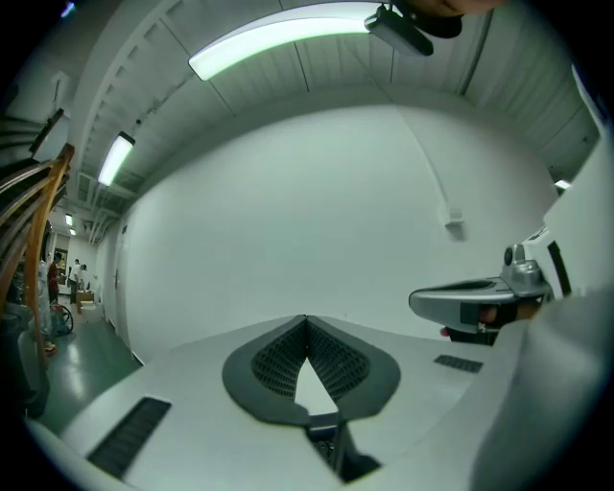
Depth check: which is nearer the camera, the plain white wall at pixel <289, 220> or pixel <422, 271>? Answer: Pixel <422, 271>.
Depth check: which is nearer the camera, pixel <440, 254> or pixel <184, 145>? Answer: Pixel <440, 254>.
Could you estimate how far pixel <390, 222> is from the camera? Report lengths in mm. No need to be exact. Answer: Around 568 mm.
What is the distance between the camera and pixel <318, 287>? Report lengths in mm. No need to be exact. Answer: Around 584 mm.
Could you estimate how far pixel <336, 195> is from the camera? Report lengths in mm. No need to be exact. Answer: Around 654 mm.
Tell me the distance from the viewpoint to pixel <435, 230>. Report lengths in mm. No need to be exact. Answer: Around 512 mm.
